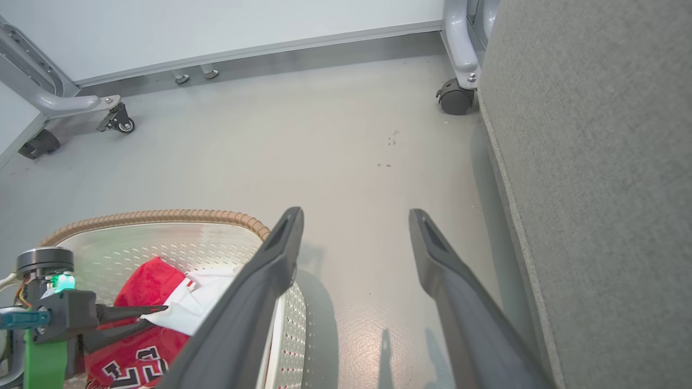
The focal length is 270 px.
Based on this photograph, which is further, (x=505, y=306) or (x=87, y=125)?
(x=87, y=125)

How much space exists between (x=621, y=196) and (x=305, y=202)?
1.173 feet

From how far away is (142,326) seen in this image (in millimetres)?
267

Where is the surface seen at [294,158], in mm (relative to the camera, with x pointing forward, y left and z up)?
(476, 91, 64)

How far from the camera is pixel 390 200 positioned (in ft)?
1.295

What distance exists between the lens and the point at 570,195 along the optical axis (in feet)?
0.516

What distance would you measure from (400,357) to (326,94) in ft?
1.610

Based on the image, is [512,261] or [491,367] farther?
[512,261]

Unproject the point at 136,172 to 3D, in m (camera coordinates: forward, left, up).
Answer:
(0.534, 0.430, 0.044)

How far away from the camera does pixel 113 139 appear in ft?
2.011

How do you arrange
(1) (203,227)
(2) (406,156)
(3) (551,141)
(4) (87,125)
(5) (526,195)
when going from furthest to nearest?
(4) (87,125), (2) (406,156), (1) (203,227), (5) (526,195), (3) (551,141)

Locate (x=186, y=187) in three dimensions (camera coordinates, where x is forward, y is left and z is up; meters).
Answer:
(0.484, 0.294, 0.011)

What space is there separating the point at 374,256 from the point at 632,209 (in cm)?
26.6

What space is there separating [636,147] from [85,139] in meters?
0.956

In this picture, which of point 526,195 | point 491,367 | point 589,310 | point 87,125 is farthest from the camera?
point 87,125

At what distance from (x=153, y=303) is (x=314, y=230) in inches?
8.10

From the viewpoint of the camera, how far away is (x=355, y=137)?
0.479 metres

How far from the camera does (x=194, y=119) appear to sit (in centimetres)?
60.0

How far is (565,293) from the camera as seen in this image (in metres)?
0.163

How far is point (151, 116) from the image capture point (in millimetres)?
640

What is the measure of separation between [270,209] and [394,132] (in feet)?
0.828

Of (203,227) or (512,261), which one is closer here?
(203,227)

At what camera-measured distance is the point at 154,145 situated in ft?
1.880
